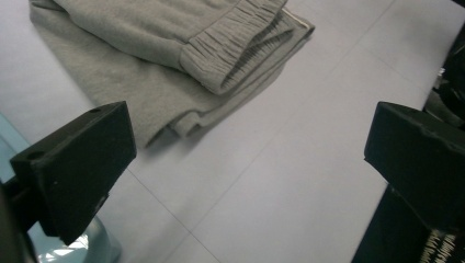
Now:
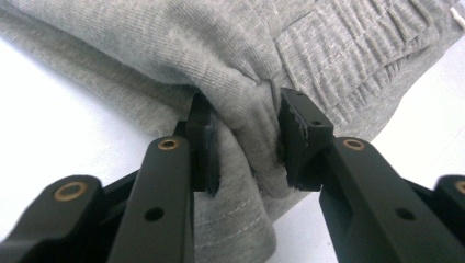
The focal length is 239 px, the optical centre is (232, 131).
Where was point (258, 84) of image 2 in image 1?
[203, 59]
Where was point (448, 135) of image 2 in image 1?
[320, 81]
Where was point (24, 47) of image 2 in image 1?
[100, 62]
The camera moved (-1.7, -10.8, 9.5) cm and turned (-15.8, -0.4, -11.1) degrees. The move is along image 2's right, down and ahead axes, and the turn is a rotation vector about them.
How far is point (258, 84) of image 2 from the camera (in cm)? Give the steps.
Match in image 1: (203, 59)
Lens distortion: small
With the camera's turn undone = (203, 59) rotated by (15.8, 0.4, 11.1) degrees = (224, -26)
Disparity in y = -26 - 84 = -110 px
Pixels from centre = -26 - 131 = -157 px
Depth = (focal length * move down - pixels from centre * move ahead) / disparity = (239 * (-10.8) - (-157) * 9.5) / (-110) = (-2581.2 - (-1491.5)) / (-110) = -1089.7 / (-110) = 9.9 cm
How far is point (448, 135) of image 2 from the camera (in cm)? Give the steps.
Match in image 1: (320, 81)
Lens distortion: small
With the camera's turn undone = (320, 81) rotated by (15.8, 0.4, 11.1) degrees = (346, 27)
Disparity in y = 27 - 135 = -108 px
Pixels from centre = 27 - 131 = -104 px
Depth = (focal length * move down - pixels from centre * move ahead) / disparity = (239 * (-10.8) - (-104) * 9.5) / (-108) = (-2581.2 - (-988)) / (-108) = -1593.2 / (-108) = 14.8 cm
